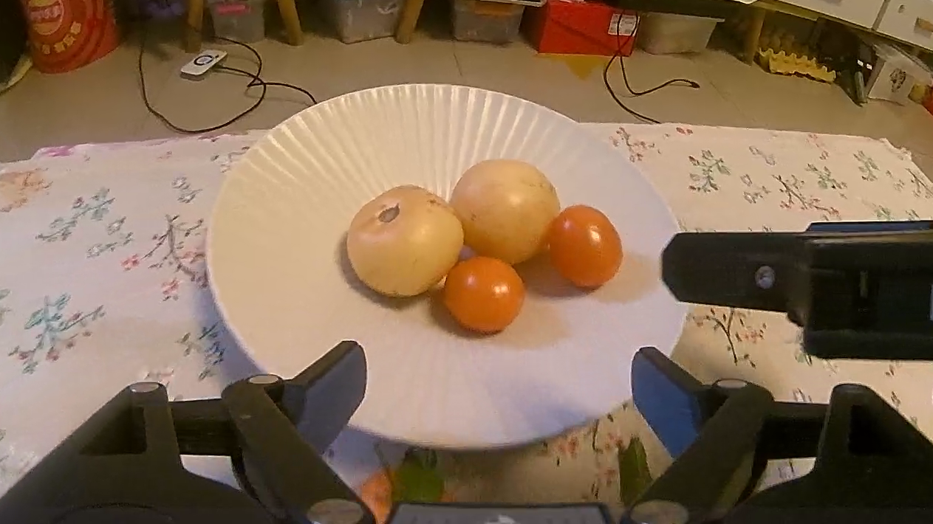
Operator: Teleop here, how wide is the orange tomato at pixel [583, 240] so I can set the jaws?
Robot: 3.6 cm.
Operator: From the camera, how far is the orange tomato at pixel [583, 240]?
Robot: 23.3 cm.
Operator: Where along the depth axis is the white plate at pixel [287, 294], counting from the camera?
Robot: 20.9 cm.
